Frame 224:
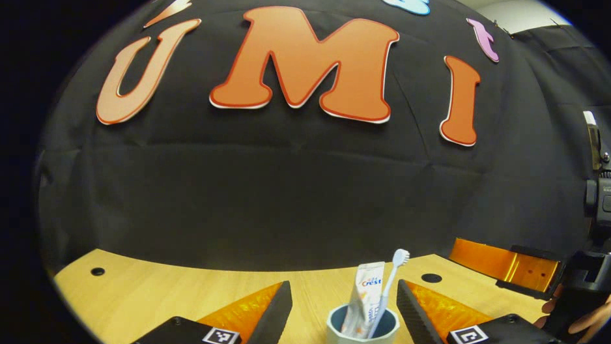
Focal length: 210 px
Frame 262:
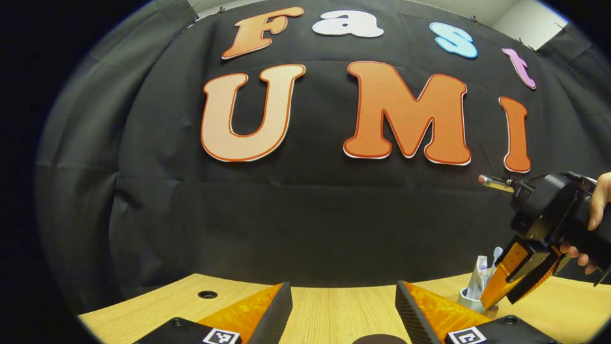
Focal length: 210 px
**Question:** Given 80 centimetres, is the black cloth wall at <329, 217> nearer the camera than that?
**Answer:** Yep

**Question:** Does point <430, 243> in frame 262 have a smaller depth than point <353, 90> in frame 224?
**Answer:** Nope

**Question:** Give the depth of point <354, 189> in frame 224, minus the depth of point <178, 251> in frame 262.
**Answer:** -9.7 centimetres

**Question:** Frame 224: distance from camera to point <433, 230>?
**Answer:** 50.0 centimetres

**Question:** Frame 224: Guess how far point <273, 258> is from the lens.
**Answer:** 44.2 centimetres

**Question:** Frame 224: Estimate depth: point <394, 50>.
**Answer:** 39.0 centimetres

